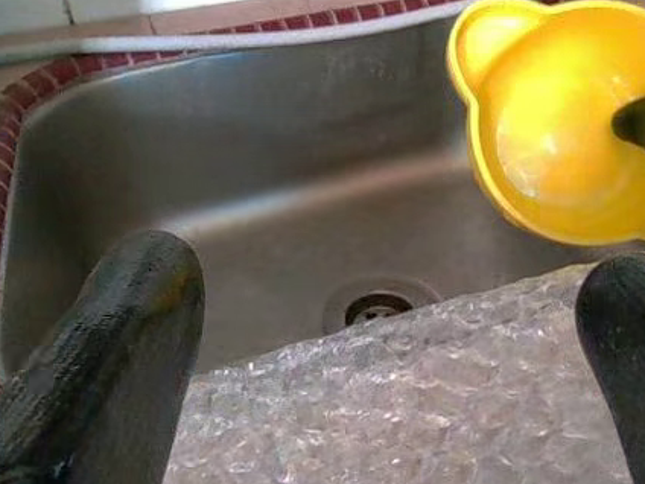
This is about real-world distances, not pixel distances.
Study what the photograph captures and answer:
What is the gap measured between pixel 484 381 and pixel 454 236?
347 millimetres

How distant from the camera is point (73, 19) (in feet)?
1.577

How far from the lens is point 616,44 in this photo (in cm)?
27.6

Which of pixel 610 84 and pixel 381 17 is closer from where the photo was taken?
pixel 610 84

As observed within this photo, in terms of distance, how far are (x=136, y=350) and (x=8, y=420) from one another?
0.017 m

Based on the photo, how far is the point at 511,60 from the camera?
0.281m

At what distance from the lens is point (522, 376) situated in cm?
15.8

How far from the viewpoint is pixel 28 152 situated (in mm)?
355

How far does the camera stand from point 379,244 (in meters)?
0.494

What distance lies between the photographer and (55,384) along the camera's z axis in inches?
2.59

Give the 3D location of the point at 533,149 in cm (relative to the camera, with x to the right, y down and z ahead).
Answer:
(10.2, -4.4, 29.1)

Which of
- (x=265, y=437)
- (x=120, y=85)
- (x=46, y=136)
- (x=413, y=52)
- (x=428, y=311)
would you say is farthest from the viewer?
(x=413, y=52)

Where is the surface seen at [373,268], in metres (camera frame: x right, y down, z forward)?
(0.040, 0.021, 0.475)

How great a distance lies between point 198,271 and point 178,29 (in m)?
0.405

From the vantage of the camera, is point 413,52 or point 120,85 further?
point 413,52

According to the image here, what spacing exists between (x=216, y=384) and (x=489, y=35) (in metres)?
0.202

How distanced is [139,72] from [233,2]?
12.3 cm

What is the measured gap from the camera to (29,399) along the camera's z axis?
0.064m

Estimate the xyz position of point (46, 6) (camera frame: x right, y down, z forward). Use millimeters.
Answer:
(-209, -178, 471)

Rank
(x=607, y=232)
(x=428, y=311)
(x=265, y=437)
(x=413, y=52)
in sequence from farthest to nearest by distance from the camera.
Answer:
(x=413, y=52) → (x=607, y=232) → (x=428, y=311) → (x=265, y=437)

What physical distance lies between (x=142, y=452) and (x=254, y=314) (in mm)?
370

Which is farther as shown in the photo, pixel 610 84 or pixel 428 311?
pixel 610 84

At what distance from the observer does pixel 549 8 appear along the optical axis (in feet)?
0.886
